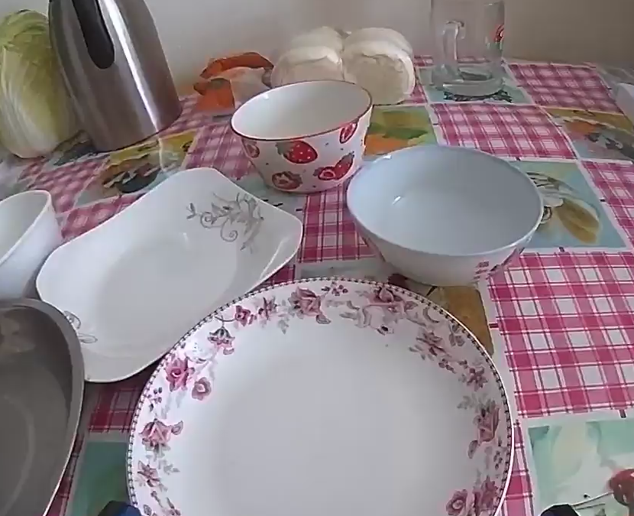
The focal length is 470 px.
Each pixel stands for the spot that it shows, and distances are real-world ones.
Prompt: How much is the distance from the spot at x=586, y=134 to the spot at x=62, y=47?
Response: 57.5 cm

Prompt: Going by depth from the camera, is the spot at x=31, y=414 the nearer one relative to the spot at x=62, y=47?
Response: yes

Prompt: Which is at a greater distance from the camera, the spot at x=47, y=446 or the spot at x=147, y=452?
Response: the spot at x=47, y=446

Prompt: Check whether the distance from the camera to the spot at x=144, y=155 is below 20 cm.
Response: no

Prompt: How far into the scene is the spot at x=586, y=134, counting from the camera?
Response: 40.9 cm

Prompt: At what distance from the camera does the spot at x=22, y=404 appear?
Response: 26.5 cm

